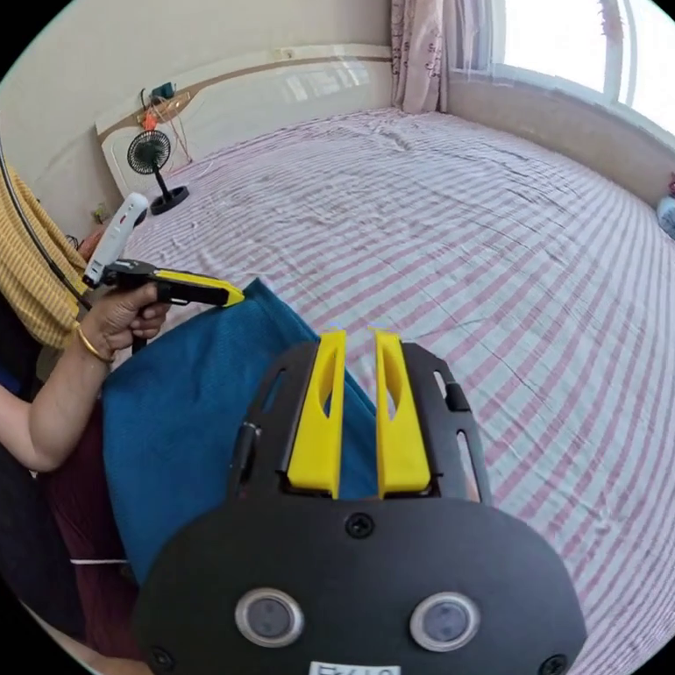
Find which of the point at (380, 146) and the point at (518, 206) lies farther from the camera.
The point at (380, 146).
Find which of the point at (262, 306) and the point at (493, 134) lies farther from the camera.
The point at (493, 134).
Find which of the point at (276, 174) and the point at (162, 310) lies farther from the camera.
The point at (276, 174).
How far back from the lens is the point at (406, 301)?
364 millimeters.
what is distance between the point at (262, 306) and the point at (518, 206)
680 millimeters.
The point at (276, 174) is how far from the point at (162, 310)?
748 millimeters.
